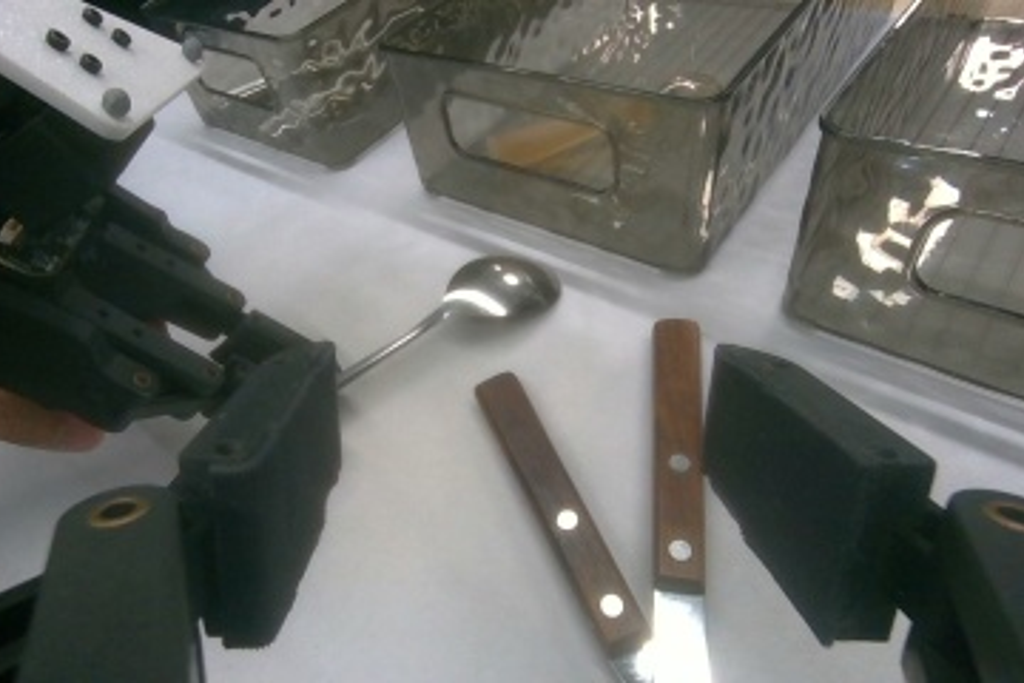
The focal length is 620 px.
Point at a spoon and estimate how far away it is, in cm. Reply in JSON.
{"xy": [502, 288], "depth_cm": 25.1}
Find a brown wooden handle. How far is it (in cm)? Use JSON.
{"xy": [601, 590], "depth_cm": 16.4}
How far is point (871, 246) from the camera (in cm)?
18.5
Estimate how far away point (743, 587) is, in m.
0.167
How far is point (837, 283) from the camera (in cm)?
20.1
